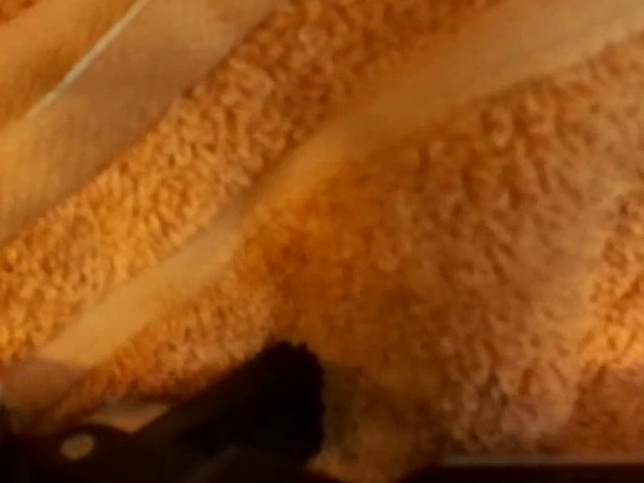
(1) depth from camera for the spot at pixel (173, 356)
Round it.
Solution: It's roughly 5 in from the lens.
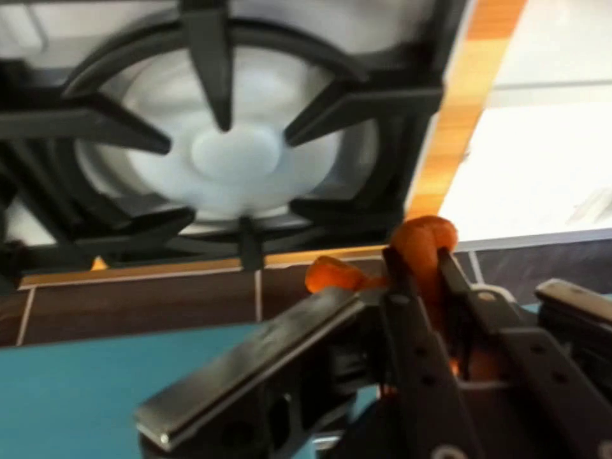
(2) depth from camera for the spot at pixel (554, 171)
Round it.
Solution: It's roughly 9 in from the lens.
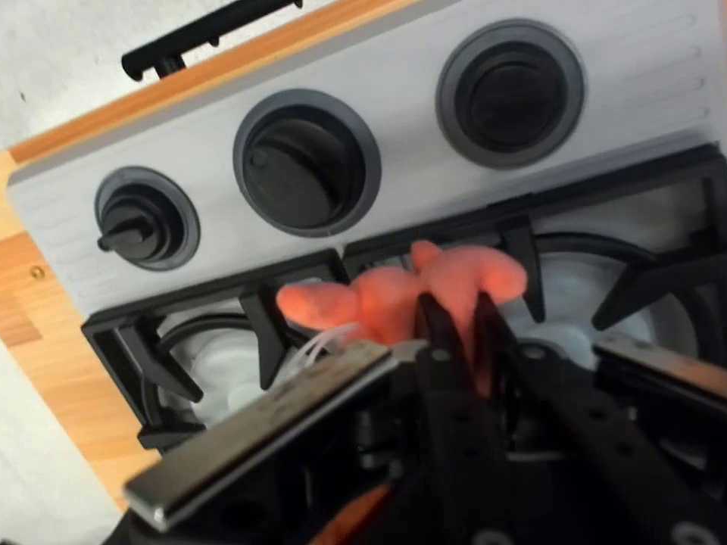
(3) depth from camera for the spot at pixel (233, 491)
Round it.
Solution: It's roughly 3 in from the lens.
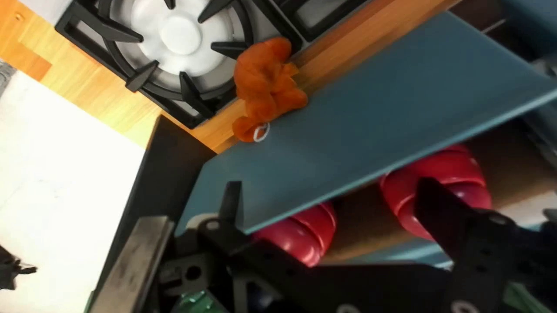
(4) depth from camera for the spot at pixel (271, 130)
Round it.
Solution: It's roughly 10 in from the lens.
